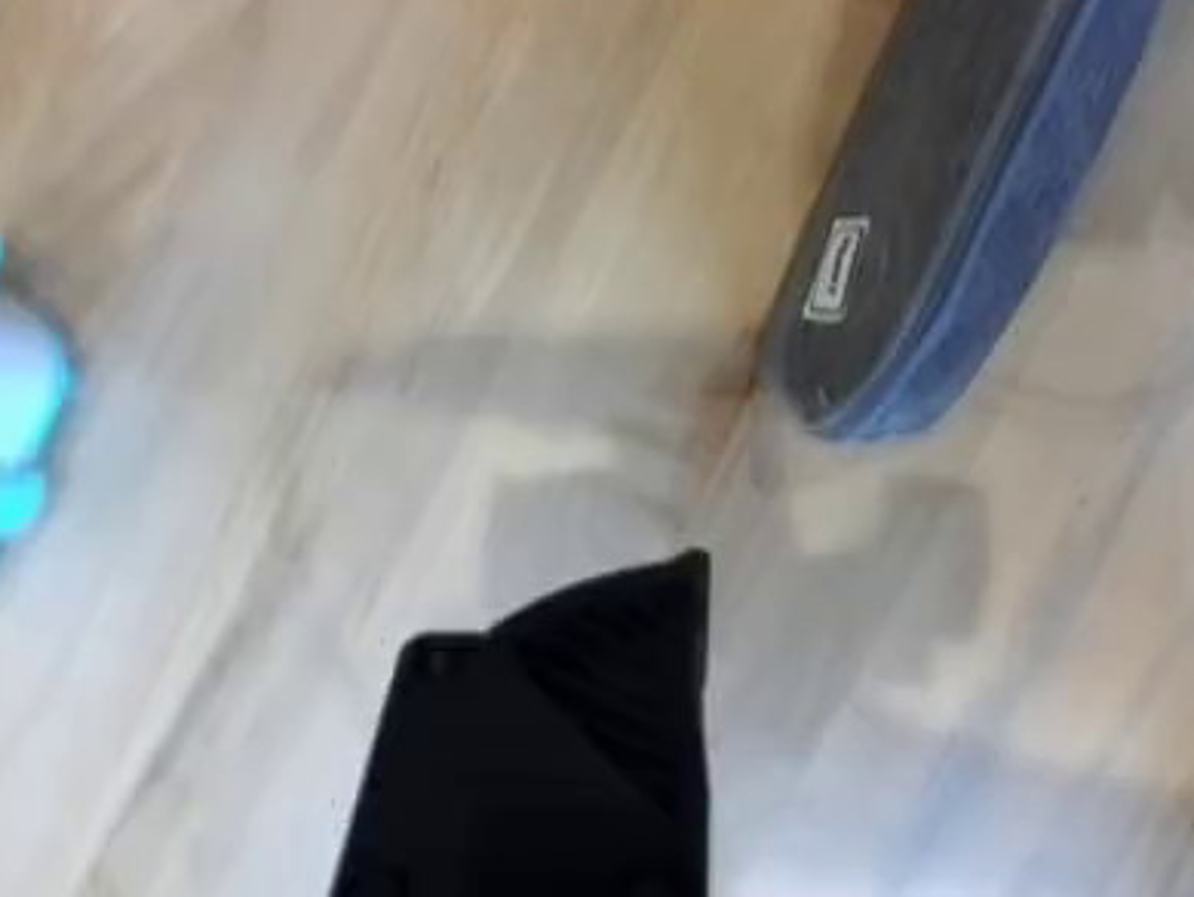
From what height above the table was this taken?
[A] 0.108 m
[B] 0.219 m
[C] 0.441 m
C

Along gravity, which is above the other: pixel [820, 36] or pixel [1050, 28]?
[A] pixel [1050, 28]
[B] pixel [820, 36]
A

